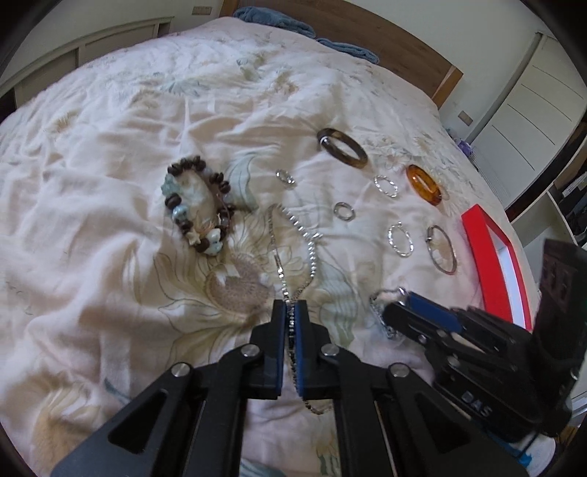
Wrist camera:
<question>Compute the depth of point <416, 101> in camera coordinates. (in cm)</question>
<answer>96.1 cm</answer>
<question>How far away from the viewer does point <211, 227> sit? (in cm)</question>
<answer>14.6 cm</answer>
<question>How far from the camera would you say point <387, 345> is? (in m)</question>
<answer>0.149 m</answer>
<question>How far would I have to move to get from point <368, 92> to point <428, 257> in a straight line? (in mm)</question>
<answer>638 mm</answer>
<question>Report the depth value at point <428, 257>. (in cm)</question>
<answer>22.5 cm</answer>
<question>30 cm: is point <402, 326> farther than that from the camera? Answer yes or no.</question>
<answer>No</answer>
